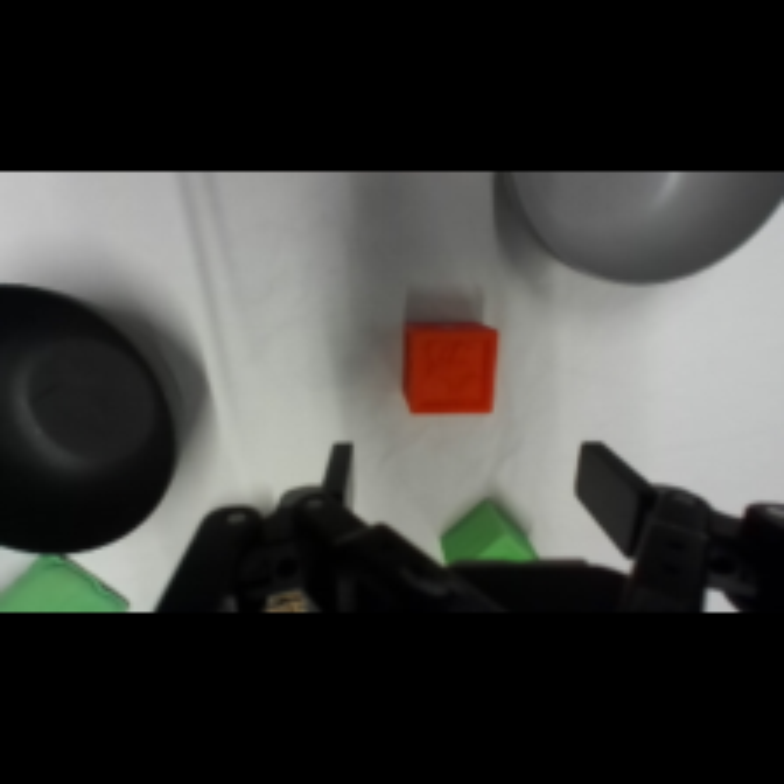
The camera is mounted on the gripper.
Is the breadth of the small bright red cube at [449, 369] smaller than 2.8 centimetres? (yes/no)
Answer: No
